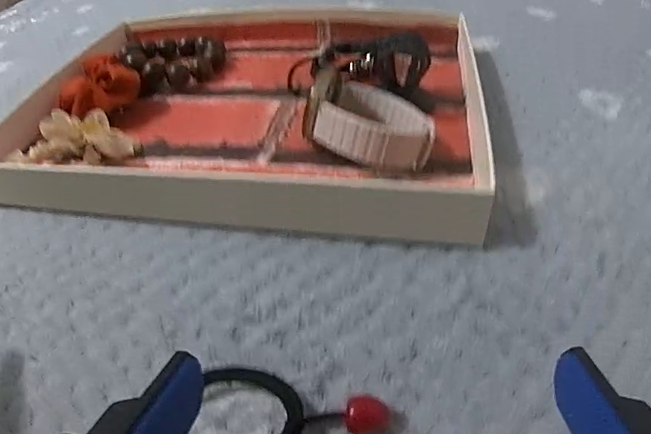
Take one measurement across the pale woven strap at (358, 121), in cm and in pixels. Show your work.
Actual span ≈ 6.2 cm
Edge pixels: (320, 105), (430, 151)
Apparent span = √((430 - 320)² + (151 - 105)²) = 119 px
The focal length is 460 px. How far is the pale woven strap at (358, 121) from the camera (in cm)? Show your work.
Depth = focal length · actual span / apparent span = 460 · 6.2 / 119 = 24.0 cm
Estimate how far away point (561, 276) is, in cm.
19.7
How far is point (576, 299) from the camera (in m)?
0.187
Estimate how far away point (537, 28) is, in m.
0.435
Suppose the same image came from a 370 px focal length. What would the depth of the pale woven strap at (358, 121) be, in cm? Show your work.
Depth = focal length · actual span / apparent span = 370 · 6.2 / 119 = 19.3 cm
